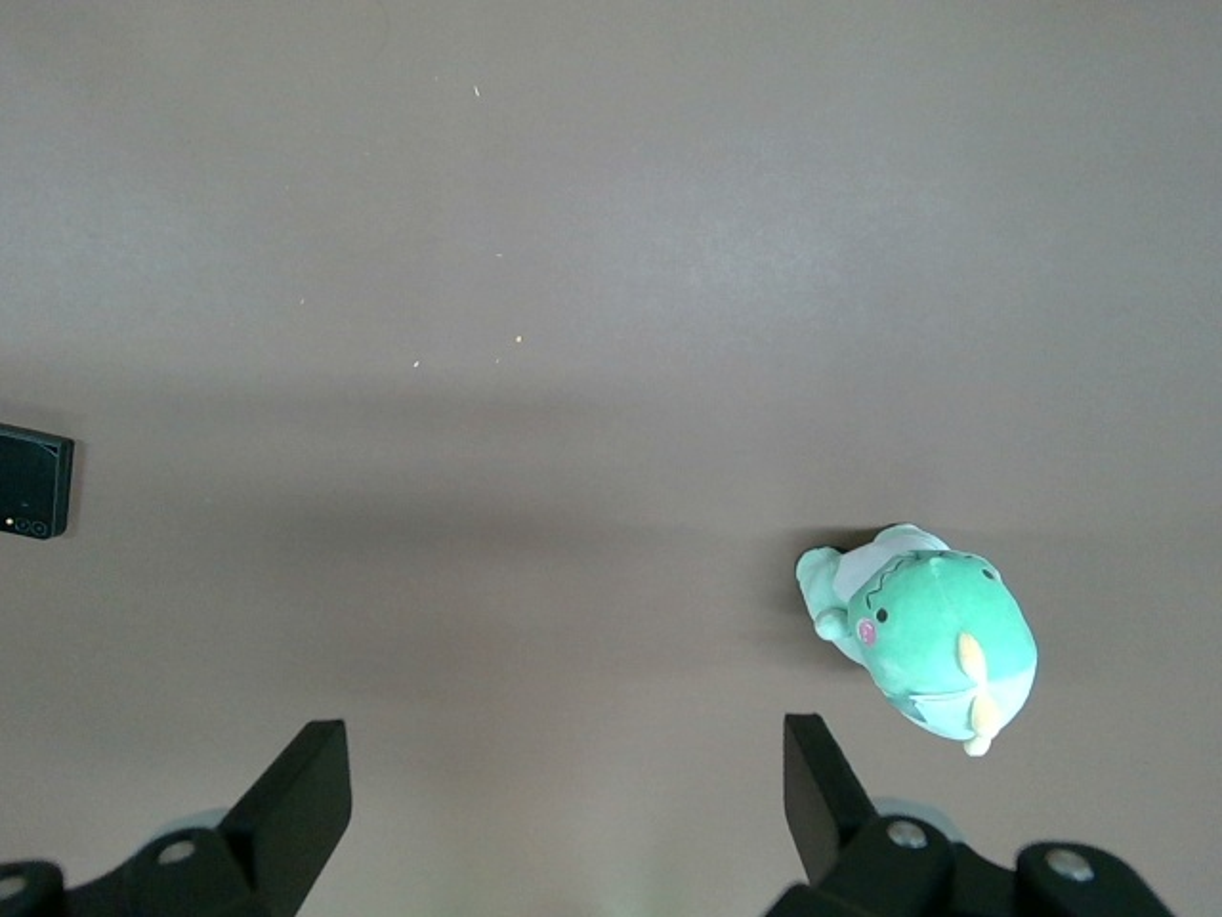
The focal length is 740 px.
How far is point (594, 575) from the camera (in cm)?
60.1
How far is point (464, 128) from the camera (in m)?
0.534
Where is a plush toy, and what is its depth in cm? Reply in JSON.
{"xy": [913, 610], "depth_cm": 43.1}
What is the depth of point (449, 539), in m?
0.597
